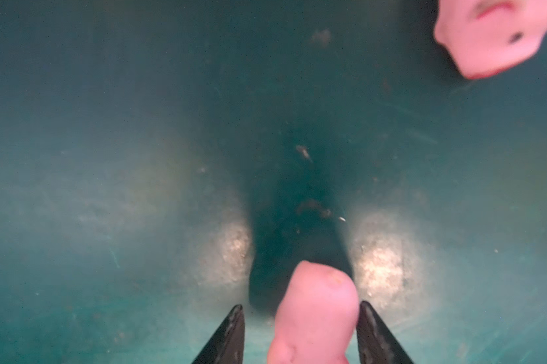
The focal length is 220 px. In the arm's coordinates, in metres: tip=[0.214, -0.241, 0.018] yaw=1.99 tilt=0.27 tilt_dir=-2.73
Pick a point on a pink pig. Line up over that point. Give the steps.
Pink pig: pixel (317, 311)
Spot straight below the gripper: (299, 308)
Gap right in the picture ≈ 0.006 m
Gap up in the picture ≈ 0.009 m
Picture right, in the arm's axes = (cos(yaw), sin(yaw)) = (cos(1.99), sin(1.99)) = (-0.407, 0.913)
Picture up, in the arm's axes = (-sin(yaw), cos(yaw)) = (-0.913, -0.407)
Move = gap right · picture right + gap up · picture up = 0.006 · (-0.407, 0.913) + 0.009 · (-0.913, -0.407) = (-0.011, 0.002) m
New position = tip + move = (0.214, -0.241) + (-0.011, 0.002) = (0.203, -0.239) m
Distance to move = √((-0.011)² + 0.002²) = 0.011 m
Lined up before the move (within 0.02 m)? 0.011 < 0.02, so yes
